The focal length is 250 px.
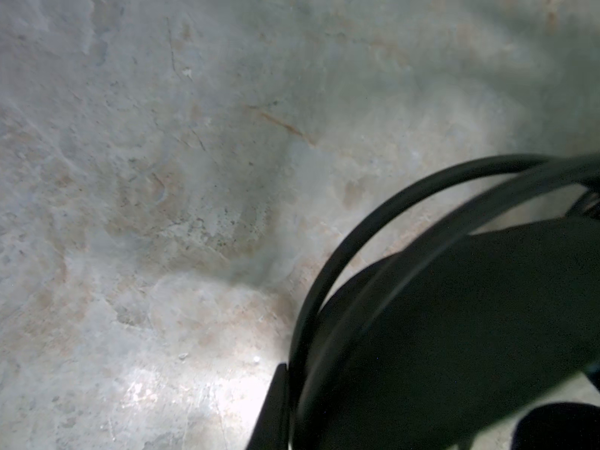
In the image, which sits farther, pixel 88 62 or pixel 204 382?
pixel 204 382

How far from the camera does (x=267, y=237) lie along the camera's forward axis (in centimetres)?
11.6

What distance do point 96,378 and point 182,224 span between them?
0.244 feet

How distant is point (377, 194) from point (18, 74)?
0.147m

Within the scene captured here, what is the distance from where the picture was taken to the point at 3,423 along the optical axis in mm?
102

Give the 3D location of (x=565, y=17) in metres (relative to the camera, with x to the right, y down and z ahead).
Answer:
(0.138, -0.101, 0.136)

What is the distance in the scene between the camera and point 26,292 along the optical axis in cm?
9.8

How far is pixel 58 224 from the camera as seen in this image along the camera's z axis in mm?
98

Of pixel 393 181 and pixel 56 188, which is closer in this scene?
pixel 56 188

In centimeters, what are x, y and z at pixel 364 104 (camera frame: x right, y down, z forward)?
(3.0, -5.2, 11.9)

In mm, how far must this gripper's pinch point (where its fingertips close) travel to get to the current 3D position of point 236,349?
39

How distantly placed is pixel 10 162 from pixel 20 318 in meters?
0.057

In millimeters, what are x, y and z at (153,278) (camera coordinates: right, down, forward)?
(-63, 22, 108)

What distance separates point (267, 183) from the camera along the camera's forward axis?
113 millimetres

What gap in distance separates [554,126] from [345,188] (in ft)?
0.415

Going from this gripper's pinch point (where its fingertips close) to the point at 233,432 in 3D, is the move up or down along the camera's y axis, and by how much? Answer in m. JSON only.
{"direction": "down", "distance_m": 0.045}

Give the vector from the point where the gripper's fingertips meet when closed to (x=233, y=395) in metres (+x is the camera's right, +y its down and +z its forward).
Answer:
(-0.031, 0.025, 0.030)

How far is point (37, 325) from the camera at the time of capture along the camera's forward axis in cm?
10.0

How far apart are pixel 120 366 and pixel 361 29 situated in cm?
17.6

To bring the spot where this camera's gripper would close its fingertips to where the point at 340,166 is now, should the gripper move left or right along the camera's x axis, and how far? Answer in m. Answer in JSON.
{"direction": "right", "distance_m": 0.021}

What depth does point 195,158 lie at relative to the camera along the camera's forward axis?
0.106m

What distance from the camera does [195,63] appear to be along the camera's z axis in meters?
0.102

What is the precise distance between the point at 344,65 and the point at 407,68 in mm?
32

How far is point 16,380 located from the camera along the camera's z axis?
0.331 feet
